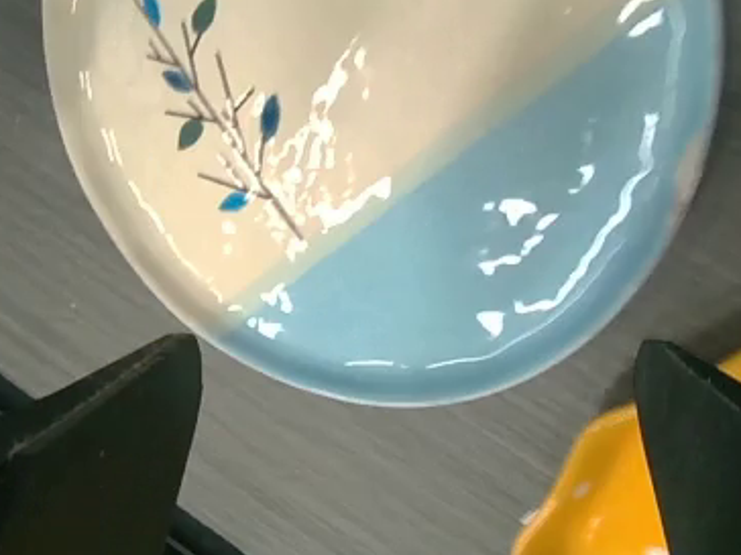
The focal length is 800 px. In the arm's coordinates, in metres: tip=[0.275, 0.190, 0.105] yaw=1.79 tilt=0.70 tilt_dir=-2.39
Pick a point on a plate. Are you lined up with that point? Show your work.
Plate: at (381, 23)
Going straight down, the gripper lands at: (531, 248)
Offset right in the picture ≈ -0.044 m
Offset up in the picture ≈ 0.059 m
Picture right, in the arm's axes = (cos(yaw), sin(yaw)) = (cos(1.79), sin(1.79)) = (-0.217, 0.976)
Picture up, in the arm's axes = (-sin(yaw), cos(yaw)) = (-0.976, -0.217)
Move = offset right × picture right + offset up × picture up = -0.044 × (-0.217, 0.976) + 0.059 × (-0.976, -0.217) = (-0.048, -0.056) m
Goal = tip + move = (0.275, 0.190) + (-0.048, -0.056) = (0.227, 0.134) m
Distance to move = √((-0.048)² + (-0.056)²) = 0.074 m
Lined up (within 0.02 m)? 0.074 ≥ 0.02, so no
